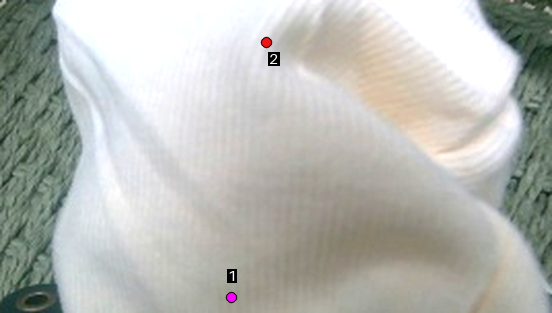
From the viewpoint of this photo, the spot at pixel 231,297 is 6.1 centimetres away.
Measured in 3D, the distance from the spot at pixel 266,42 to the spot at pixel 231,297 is 3.5 centimetres.
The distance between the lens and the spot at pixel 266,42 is 6.0 centimetres.
